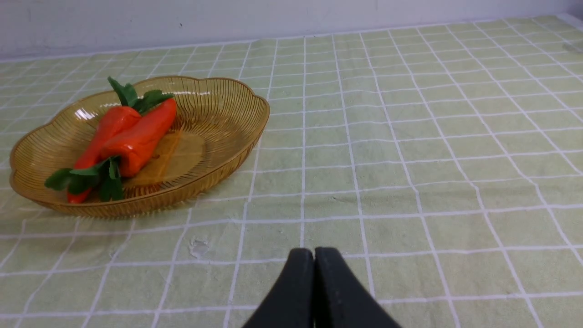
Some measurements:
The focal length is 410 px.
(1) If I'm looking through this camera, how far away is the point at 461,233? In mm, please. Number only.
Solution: 317
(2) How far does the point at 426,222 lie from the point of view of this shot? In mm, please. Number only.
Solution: 330
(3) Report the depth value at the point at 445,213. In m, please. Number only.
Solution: 0.337
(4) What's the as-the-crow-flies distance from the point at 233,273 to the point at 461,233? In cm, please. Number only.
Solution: 17.5
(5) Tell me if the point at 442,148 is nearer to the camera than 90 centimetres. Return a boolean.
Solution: true
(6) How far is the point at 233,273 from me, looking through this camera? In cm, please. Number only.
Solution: 30.5
